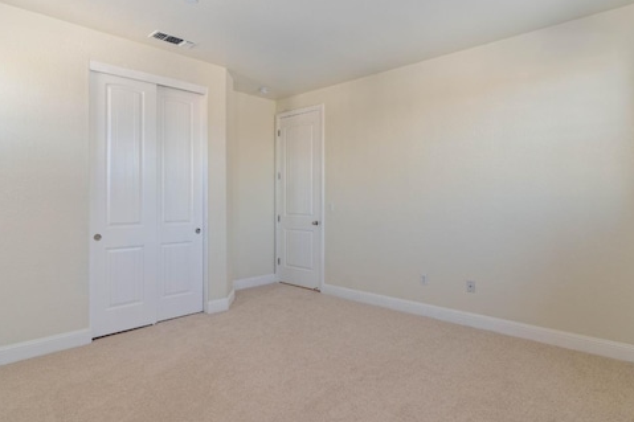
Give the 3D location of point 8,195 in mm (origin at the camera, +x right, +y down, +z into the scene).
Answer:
(-2472, -129, 2886)

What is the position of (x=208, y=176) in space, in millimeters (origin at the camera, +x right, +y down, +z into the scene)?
(-1263, -402, 4253)

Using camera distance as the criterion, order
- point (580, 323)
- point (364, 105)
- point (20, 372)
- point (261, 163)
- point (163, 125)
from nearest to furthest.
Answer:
1. point (20, 372)
2. point (580, 323)
3. point (163, 125)
4. point (364, 105)
5. point (261, 163)

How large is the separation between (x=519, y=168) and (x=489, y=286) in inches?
46.7

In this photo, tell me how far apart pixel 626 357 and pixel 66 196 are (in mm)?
4788

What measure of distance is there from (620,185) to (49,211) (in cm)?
470

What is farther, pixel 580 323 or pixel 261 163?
pixel 261 163

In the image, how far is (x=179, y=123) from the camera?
403cm

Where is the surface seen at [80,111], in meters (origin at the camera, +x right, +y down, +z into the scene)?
(-2.13, -0.89, 3.22)

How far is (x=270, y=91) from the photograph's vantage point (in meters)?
5.30

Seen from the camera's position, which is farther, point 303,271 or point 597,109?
point 303,271

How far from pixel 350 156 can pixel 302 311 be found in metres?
2.06

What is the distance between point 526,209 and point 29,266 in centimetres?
437

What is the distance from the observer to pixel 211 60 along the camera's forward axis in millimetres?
4049

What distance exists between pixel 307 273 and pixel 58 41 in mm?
3920

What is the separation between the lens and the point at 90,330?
3.35 metres

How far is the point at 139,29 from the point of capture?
10.7ft

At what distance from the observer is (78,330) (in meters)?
3.27

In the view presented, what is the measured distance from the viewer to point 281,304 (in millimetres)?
4597

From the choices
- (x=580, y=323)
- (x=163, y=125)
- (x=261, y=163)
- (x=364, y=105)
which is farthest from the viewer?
(x=261, y=163)

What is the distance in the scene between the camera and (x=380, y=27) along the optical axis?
328cm

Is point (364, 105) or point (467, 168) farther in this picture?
point (364, 105)

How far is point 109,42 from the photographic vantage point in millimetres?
3386
